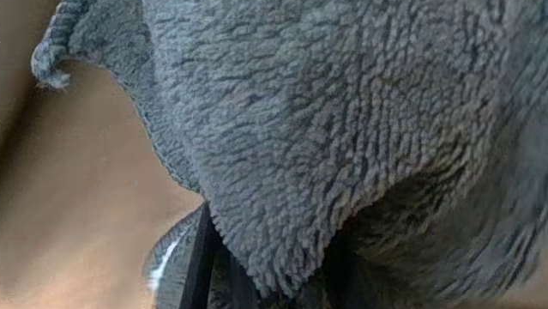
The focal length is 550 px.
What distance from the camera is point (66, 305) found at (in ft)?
0.891

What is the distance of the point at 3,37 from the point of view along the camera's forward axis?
0.663 ft

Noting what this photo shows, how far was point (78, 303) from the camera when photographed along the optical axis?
0.874ft

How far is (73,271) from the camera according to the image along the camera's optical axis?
0.873 ft

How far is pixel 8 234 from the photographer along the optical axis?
0.957 feet

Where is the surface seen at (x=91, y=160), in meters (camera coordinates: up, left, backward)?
(-0.003, 0.085, -0.250)

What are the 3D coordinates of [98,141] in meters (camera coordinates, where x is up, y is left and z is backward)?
(0.006, 0.080, -0.247)

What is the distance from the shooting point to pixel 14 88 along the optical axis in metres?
0.229

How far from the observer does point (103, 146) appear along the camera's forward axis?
0.804 ft

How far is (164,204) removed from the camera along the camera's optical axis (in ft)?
0.757

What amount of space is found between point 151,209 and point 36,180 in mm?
80

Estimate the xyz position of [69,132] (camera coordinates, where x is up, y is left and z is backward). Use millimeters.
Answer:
(10, 97, -257)

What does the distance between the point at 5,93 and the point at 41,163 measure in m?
0.054

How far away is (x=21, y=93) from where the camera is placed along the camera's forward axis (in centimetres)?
23.8
